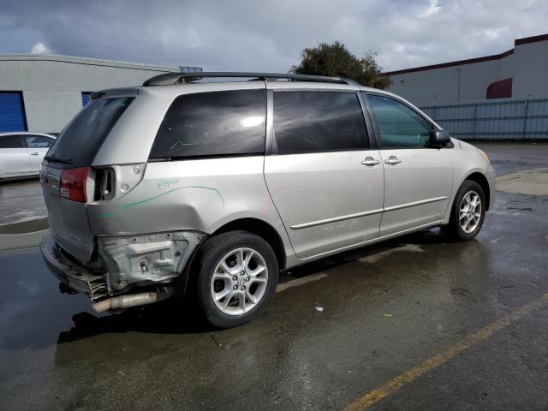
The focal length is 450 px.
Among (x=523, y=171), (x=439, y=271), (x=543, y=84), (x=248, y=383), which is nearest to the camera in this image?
(x=248, y=383)

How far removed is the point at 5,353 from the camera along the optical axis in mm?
3279

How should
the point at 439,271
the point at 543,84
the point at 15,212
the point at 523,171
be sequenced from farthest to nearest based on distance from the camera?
the point at 543,84 → the point at 523,171 → the point at 15,212 → the point at 439,271

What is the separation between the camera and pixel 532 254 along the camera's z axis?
511 centimetres

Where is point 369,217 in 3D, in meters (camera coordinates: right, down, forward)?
(0.94, 0.11, 4.40)

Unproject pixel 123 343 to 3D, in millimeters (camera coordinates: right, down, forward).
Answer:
(-1143, 1052, 3387)

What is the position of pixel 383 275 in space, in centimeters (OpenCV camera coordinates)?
(113, 73, 463)

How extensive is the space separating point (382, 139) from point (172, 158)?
2286 mm

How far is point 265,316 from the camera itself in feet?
12.3

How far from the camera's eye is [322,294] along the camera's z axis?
417 centimetres

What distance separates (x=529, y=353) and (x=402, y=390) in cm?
102

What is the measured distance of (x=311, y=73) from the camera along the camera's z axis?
92.5ft

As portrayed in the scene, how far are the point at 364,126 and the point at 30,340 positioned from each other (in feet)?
11.4

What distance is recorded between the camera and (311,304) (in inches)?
156

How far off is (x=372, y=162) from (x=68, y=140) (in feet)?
8.88

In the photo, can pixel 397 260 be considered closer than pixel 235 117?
No

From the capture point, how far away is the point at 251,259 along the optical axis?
3.61 metres

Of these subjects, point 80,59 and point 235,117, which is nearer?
point 235,117

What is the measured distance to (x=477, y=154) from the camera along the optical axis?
18.4ft

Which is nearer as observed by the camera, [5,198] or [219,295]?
[219,295]

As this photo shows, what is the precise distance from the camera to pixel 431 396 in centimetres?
260

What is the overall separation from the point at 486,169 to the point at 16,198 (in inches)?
402

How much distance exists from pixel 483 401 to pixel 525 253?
321 cm
